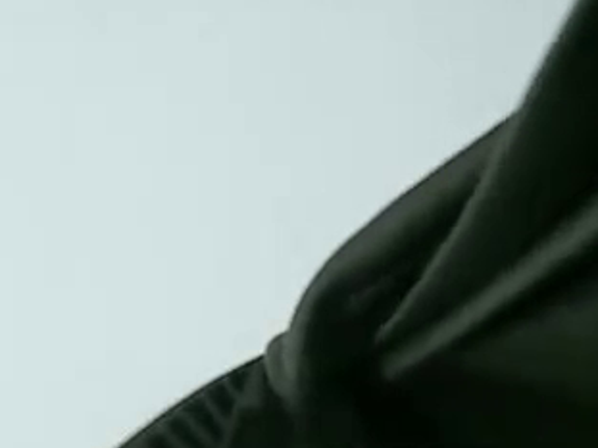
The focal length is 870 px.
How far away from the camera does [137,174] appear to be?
337mm

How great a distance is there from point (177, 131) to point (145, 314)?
72 mm

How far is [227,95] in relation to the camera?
1.079ft

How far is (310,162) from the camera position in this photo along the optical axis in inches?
12.85

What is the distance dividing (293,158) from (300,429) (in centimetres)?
21.0

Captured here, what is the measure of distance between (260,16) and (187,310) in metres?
0.115

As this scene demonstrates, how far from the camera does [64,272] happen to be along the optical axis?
0.345 metres

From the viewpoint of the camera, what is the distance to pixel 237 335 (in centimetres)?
33.6

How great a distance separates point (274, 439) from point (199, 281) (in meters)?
0.219

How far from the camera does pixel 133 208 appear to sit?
13.32 inches

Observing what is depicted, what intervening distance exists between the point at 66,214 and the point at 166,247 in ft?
0.134

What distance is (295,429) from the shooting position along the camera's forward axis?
12.5 centimetres

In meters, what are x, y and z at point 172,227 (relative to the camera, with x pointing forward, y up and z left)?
(0.337, -0.001, 0.049)

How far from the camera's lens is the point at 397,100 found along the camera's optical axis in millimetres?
319

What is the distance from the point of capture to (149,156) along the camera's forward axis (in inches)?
13.20

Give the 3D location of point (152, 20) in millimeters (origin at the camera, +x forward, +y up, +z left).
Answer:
(330, 76, 55)

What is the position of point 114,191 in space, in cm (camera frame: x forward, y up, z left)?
(33.9, 1.3, 7.1)

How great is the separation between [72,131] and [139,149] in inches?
1.06
